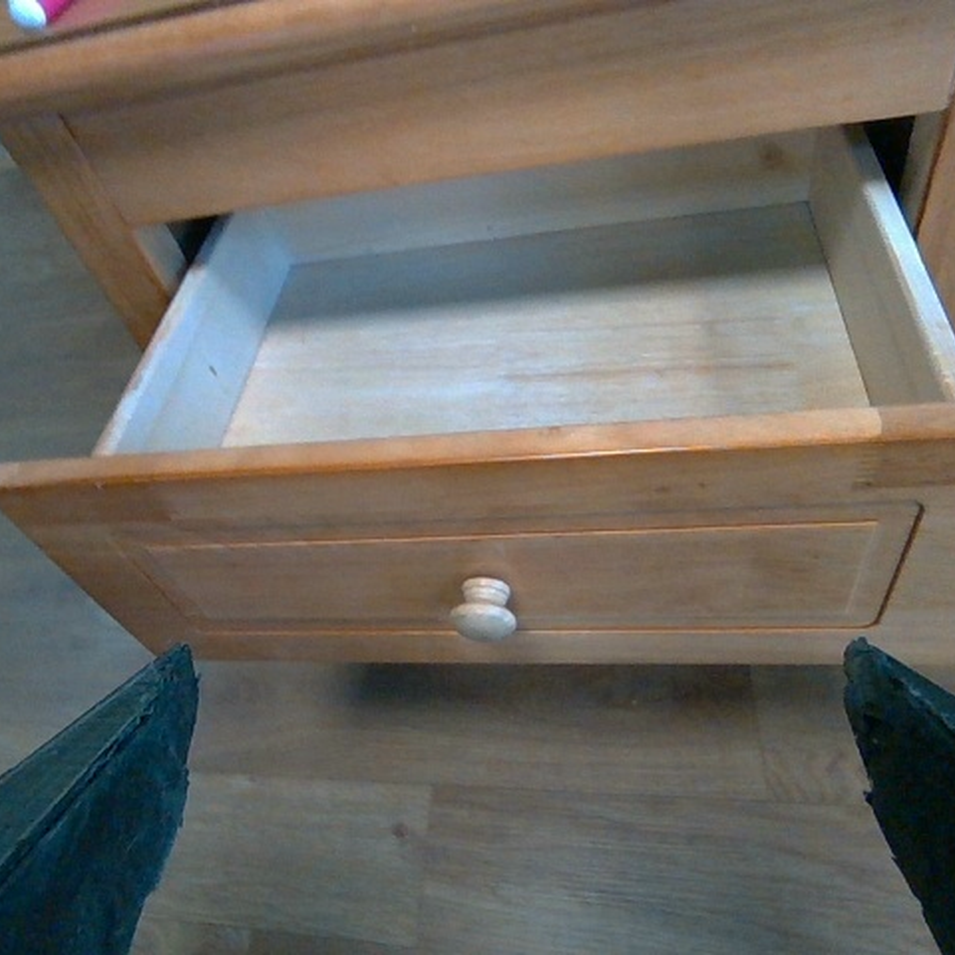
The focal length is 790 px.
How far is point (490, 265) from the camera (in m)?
0.497
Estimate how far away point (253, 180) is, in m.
0.373
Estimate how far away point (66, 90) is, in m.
0.336
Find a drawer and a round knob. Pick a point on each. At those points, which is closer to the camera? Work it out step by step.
Drawer: pixel (653, 392), depth ≈ 39.8 cm
Round knob: pixel (482, 617), depth ≈ 28.7 cm
Depths: 28.7 < 39.8
Answer: round knob
